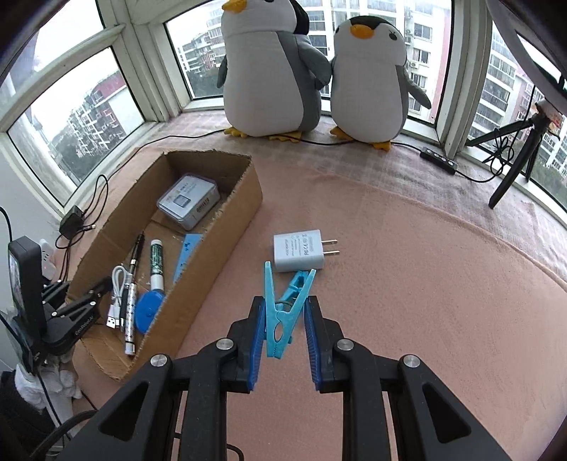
### Please tell me the depth of the surface at 128,122 as seen from the camera.
0.447 metres

### How far apart are the surface at 349,194 and the surface at 243,254 in real space, point to point?
0.151 metres

### Need to know the nearer one: the surface at 220,321 or the surface at 349,200.
The surface at 220,321

### At what distance from the camera does the surface at 243,254 appear?
0.240 metres

### depth of the surface at 344,224
0.243 metres

### Would you say the surface at 416,174 lies more than 0.1 metres from where the camera is? Reply YES or NO.
YES

